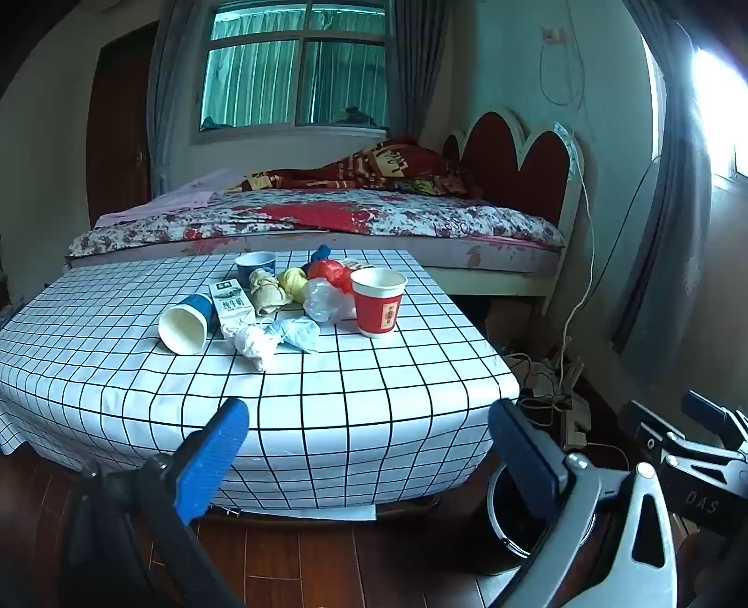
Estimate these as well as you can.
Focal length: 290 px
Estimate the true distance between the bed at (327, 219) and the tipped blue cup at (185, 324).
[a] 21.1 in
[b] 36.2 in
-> [a]
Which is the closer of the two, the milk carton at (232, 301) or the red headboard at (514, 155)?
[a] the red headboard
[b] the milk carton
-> [b]
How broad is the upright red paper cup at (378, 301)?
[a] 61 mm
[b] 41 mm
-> [a]
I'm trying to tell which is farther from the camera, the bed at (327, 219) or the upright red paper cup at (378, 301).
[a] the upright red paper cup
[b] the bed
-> [b]
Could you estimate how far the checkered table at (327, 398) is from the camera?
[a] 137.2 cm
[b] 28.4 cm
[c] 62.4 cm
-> [b]
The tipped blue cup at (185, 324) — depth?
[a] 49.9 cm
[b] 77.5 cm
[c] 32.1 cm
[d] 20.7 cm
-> [c]
